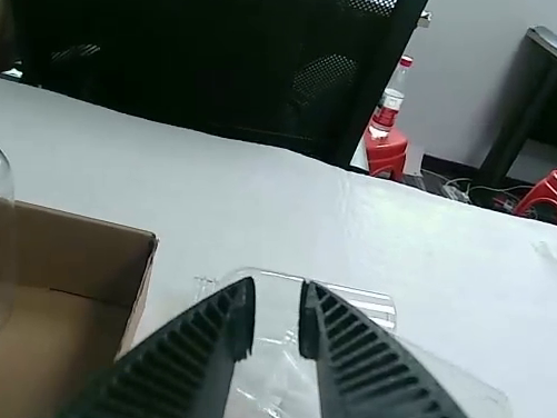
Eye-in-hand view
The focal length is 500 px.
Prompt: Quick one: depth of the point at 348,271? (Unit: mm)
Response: Depth: 369 mm.

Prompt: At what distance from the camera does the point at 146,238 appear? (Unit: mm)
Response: Roughly 258 mm.

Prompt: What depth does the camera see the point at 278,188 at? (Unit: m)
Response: 0.430 m, roughly.

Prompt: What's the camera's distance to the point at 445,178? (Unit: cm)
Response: I'd estimate 240.7 cm.

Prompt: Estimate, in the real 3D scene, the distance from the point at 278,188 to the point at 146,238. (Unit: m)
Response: Best guess: 0.187 m.

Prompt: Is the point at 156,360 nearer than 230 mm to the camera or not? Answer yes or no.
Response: Yes.

